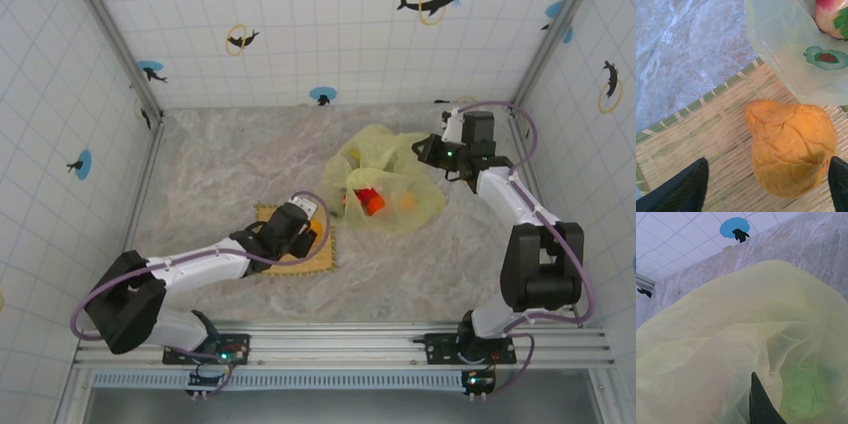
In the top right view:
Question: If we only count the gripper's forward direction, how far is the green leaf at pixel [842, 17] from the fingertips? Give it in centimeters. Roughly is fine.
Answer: 11cm along the approach axis.

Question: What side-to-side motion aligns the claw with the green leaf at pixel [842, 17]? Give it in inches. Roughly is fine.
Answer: It's 3in right.

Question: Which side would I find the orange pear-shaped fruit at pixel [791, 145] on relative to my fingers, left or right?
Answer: Right for the orange pear-shaped fruit at pixel [791, 145].

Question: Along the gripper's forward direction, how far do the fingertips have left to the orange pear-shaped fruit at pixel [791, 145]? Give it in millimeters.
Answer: Approx. 9mm.

